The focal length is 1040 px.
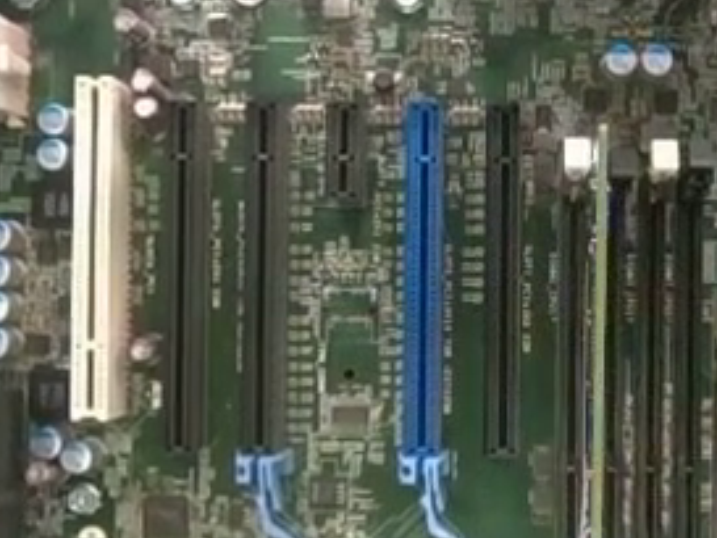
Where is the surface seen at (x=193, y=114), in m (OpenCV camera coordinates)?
(-0.041, -0.039, 0.275)

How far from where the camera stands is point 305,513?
0.276m

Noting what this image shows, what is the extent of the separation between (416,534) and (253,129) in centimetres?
11.3

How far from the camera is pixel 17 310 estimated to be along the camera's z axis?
285 millimetres

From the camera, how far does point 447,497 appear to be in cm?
27.1

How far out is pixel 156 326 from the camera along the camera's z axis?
0.928ft

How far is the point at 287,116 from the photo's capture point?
0.914 ft

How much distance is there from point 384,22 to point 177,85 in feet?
0.187

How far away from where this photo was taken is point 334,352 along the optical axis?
0.277m

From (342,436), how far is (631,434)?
76 millimetres

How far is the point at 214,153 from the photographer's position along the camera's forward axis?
0.283 meters

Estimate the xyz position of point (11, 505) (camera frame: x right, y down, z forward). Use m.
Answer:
(-0.086, 0.060, 0.276)

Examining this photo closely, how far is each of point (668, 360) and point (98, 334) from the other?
0.144m

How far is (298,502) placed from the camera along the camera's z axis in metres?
0.277

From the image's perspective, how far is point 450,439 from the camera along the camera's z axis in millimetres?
272

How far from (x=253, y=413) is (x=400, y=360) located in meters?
0.039

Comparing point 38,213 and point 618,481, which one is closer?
point 618,481

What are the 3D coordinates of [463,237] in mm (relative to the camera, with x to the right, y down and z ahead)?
(28, -8, 273)

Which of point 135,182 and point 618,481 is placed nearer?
point 618,481

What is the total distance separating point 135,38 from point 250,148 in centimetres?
4.4

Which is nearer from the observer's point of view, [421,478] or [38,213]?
[421,478]
